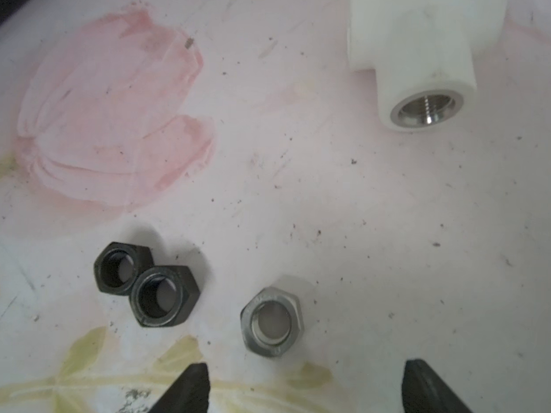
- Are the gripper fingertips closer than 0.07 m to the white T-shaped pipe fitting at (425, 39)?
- No.
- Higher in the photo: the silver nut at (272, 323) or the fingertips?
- The silver nut at (272, 323).
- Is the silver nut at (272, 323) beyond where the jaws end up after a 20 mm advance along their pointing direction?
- Yes.
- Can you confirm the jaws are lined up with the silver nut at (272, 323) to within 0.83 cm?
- No.
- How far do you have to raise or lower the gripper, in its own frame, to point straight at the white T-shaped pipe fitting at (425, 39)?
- Up 0.092 m.
